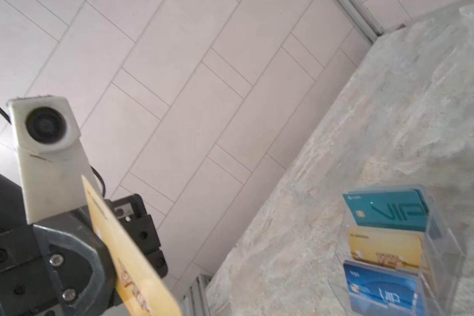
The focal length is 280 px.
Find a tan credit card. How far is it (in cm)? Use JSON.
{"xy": [385, 247], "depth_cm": 28.7}
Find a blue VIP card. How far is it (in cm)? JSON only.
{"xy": [380, 209], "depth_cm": 30.6}
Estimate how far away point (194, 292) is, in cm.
71.7
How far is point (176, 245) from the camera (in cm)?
72.8
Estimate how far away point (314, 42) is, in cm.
69.3
